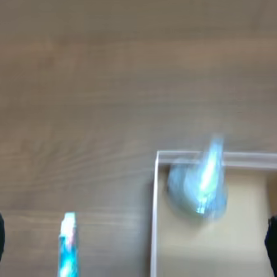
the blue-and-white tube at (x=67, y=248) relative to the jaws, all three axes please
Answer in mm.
left by 107, down by 267 and forward by 212
